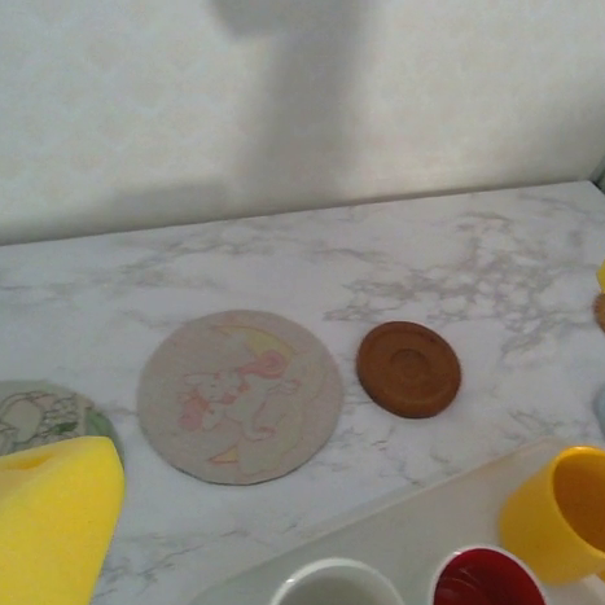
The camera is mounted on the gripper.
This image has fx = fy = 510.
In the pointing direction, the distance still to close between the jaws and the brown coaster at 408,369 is 13.7 in.
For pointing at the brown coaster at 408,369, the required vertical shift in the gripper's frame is down.
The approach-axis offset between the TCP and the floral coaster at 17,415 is 9.2 in.
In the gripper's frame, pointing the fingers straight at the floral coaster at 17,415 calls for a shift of 11.4 in to the left and 7.8 in down.
